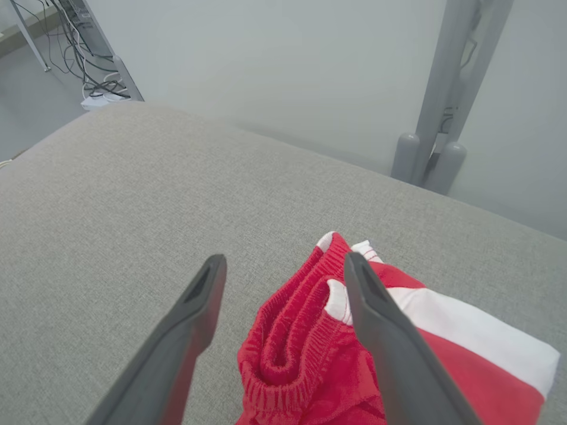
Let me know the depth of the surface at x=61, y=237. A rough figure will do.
0.30 metres
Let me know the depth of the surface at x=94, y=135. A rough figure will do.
0.45 metres
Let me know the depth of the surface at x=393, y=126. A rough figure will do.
0.55 metres
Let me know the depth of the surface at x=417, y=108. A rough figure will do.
0.50 metres
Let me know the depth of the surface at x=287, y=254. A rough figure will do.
0.25 metres
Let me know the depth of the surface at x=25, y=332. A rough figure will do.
0.24 metres
